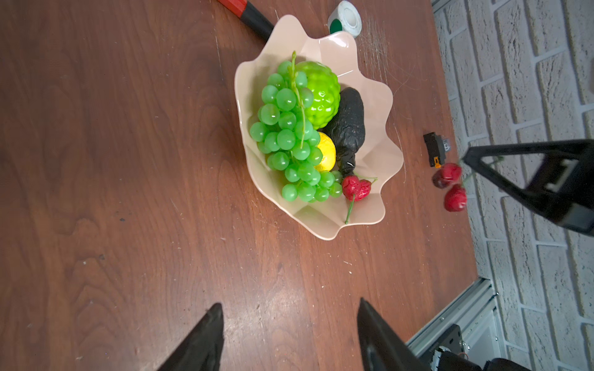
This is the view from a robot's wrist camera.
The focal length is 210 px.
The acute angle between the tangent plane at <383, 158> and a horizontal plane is 44°.
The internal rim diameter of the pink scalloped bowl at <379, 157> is 24.1 centimetres.
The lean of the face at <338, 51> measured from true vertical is 62°.
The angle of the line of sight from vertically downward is 32°.
